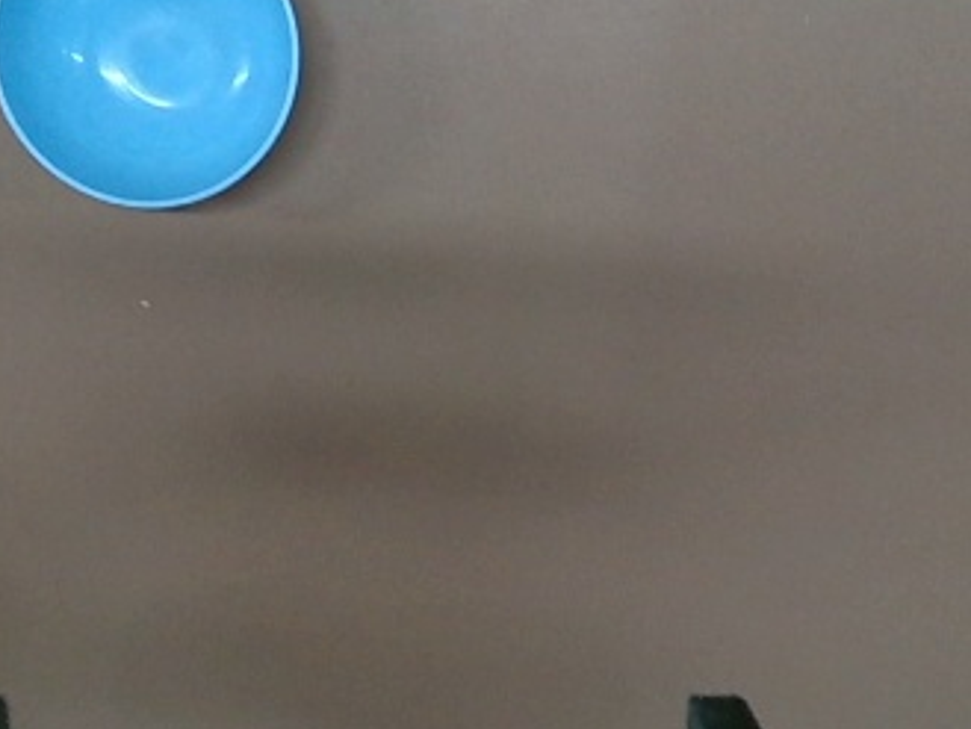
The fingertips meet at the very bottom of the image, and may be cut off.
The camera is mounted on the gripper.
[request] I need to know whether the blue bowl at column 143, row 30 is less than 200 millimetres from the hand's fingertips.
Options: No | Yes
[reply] No
